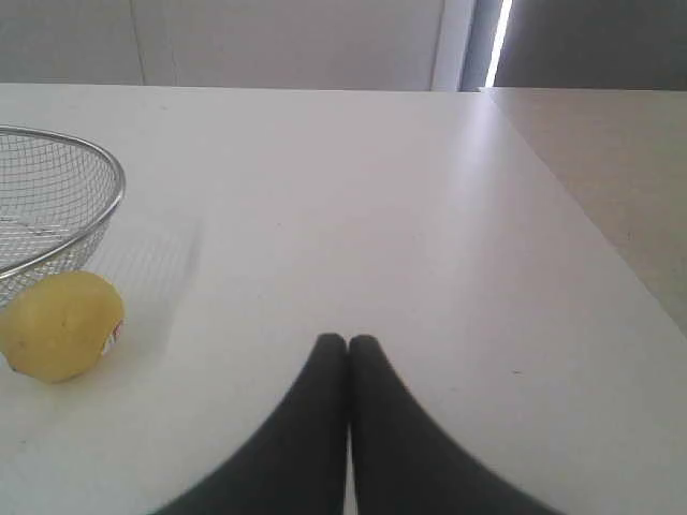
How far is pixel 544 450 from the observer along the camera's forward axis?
29.4 cm

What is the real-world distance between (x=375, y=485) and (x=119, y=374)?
292 mm

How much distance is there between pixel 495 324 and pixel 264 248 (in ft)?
0.61

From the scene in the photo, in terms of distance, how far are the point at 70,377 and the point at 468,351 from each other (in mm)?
245

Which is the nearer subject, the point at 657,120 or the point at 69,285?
the point at 69,285

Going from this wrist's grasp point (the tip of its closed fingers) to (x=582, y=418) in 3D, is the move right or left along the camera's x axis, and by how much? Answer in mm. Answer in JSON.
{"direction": "right", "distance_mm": 140}

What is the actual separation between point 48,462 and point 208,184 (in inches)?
11.48

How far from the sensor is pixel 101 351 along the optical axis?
31.7 cm

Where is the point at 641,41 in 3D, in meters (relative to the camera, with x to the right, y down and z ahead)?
(0.536, -0.349, 0.957)

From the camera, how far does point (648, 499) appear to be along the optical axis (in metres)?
0.27

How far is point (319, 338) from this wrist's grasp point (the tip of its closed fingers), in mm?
225

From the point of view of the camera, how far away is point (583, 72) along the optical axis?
0.99 meters

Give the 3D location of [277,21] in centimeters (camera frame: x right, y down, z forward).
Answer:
(-12.1, -40.1, 99.6)

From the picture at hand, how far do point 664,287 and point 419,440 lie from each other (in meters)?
0.43

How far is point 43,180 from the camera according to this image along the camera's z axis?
0.45 metres

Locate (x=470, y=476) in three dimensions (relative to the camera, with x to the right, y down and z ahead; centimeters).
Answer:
(1.6, 2.9, 6.5)

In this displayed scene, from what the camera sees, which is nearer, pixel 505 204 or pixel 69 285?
pixel 69 285

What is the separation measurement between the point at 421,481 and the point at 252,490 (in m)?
0.02

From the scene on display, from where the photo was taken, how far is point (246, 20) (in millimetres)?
993

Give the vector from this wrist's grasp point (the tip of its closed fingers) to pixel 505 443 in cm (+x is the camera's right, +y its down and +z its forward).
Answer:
(8.9, 8.1, 17.6)

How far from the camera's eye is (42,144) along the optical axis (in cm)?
43.7

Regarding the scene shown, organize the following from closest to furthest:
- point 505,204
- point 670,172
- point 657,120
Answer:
point 505,204 < point 670,172 < point 657,120

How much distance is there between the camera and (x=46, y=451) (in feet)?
0.90

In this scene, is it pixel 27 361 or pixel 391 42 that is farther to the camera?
pixel 391 42

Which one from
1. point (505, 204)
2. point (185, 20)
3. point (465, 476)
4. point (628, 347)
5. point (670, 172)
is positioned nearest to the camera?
point (465, 476)

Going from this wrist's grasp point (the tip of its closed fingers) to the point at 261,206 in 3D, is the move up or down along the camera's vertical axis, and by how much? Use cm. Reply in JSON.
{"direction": "up", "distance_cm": 6.1}

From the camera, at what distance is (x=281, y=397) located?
311mm
